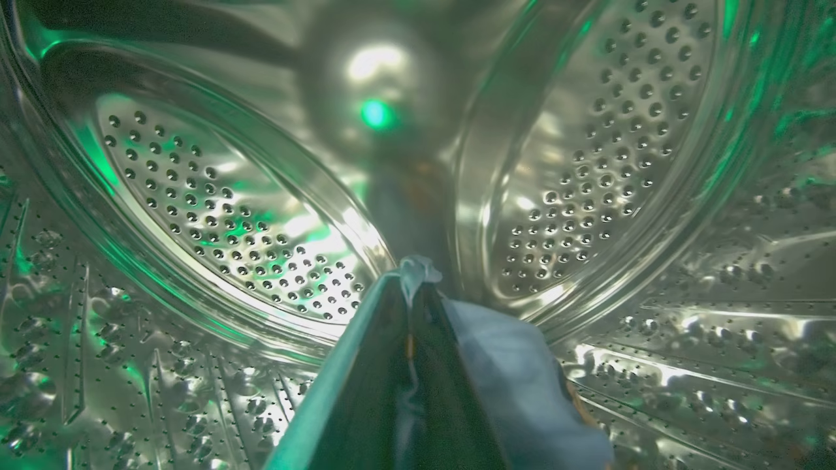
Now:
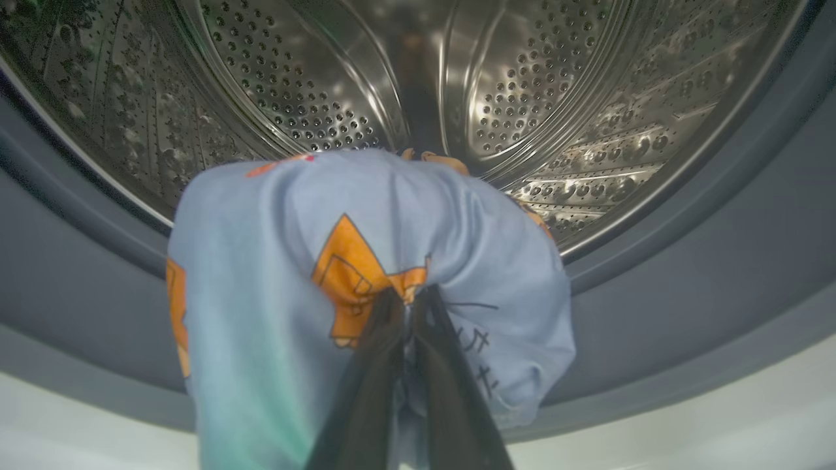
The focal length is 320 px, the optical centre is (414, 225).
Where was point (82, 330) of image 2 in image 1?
out of view
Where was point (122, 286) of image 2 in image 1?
out of view
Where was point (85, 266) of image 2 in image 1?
out of view
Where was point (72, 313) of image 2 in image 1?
out of view
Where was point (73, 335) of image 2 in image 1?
out of view
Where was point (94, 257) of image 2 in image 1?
out of view
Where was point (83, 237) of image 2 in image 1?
out of view
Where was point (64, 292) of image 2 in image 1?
out of view
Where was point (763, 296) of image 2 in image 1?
out of view
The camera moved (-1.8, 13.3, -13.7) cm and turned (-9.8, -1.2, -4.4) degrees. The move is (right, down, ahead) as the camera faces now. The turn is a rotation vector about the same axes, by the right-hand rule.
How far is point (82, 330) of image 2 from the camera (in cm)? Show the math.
Same point in image 1: out of view, so can't triangulate
Depth by eye ~ 10.3 cm
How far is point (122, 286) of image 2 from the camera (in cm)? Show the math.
Same point in image 1: out of view, so can't triangulate
Depth by eye ~ 12.3 cm
